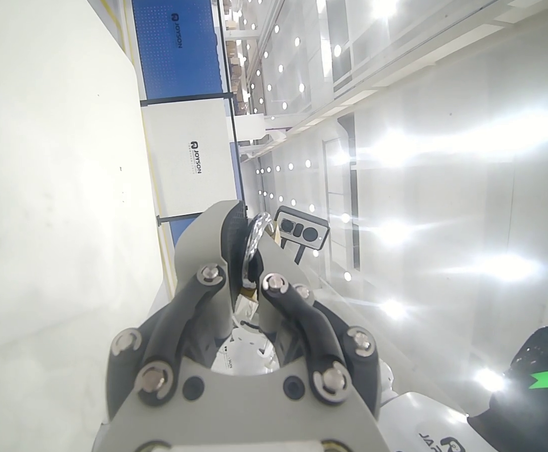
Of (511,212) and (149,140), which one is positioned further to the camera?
(511,212)

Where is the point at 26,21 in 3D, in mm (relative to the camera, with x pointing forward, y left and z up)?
(191, 248, 208)

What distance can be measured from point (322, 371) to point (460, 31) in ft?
14.10

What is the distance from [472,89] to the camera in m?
3.12

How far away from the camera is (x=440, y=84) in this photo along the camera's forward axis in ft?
11.24

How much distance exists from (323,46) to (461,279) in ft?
15.58

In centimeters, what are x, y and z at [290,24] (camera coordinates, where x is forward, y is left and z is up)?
(535.3, -39.7, 462.9)

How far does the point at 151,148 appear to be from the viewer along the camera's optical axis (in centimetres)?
272.7

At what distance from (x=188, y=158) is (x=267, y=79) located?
5.07m

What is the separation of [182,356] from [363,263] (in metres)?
5.56

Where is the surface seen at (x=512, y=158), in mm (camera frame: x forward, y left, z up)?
(2917, -2852, 804)

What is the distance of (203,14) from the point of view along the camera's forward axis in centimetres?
259.4

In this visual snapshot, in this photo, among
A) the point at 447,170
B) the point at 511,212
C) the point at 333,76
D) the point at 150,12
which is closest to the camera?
the point at 150,12

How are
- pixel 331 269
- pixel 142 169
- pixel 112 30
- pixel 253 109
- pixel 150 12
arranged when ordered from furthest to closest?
pixel 253 109
pixel 331 269
pixel 150 12
pixel 112 30
pixel 142 169

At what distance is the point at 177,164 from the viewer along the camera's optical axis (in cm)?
282.1

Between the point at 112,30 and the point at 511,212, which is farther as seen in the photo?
the point at 511,212

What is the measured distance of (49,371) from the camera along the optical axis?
0.19m

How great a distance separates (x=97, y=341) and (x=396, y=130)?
477.7 centimetres

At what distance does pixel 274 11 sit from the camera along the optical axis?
521.4 centimetres

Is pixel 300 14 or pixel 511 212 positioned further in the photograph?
pixel 300 14

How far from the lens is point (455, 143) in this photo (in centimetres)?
341.9

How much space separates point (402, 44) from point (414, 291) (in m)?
3.92

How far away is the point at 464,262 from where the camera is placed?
361.0 cm
